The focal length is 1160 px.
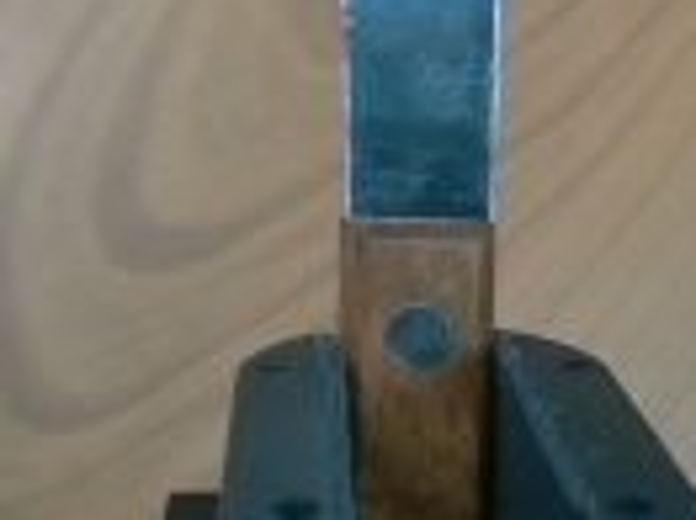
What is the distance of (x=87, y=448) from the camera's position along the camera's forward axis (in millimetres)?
157

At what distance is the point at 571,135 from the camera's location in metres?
0.194

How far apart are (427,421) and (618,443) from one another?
18 millimetres

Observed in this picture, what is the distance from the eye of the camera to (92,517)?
155mm

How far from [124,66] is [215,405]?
5.2 cm

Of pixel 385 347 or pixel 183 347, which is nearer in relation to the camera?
pixel 385 347

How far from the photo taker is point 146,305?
16.5 centimetres

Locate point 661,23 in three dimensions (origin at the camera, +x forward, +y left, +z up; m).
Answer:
(0.205, -0.054, 0.041)

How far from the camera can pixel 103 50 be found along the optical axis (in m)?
0.172

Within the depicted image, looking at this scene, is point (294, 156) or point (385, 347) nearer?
point (385, 347)

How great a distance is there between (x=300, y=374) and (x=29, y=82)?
0.304 ft

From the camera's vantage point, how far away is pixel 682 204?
0.649ft

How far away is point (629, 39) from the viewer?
202mm

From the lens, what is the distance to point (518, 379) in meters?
0.091

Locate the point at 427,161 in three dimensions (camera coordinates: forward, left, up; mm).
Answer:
(94, -6, 8)

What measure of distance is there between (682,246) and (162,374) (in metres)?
0.091

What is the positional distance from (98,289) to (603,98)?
0.298 ft

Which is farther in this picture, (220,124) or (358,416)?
(220,124)

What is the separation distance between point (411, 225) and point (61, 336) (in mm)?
81

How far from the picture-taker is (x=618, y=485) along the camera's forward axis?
0.075 meters

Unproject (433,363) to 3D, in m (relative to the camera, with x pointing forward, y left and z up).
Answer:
(0.094, -0.007, -0.009)
